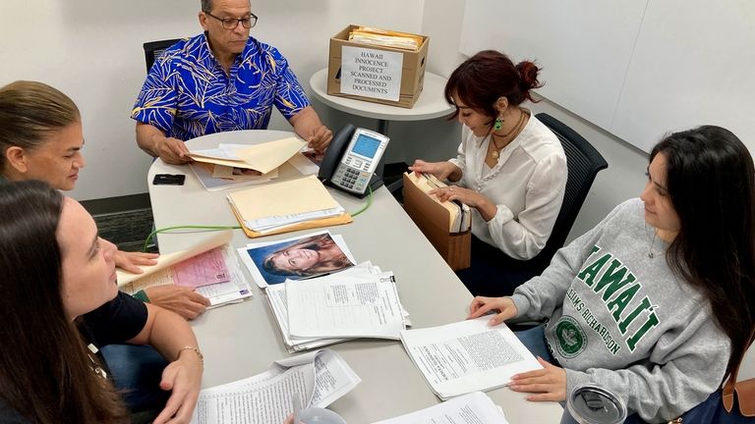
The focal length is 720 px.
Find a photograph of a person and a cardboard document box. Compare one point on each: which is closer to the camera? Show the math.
Photograph of a person: at (299, 258), depth ≈ 158.2 cm
Cardboard document box: at (376, 71), depth ≈ 244.6 cm
Comparison: 158.2 < 244.6
Answer: photograph of a person
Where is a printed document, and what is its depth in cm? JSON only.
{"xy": [467, 356], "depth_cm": 137.3}
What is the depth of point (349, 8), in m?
2.801
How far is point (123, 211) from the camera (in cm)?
286.5
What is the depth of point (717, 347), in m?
1.298
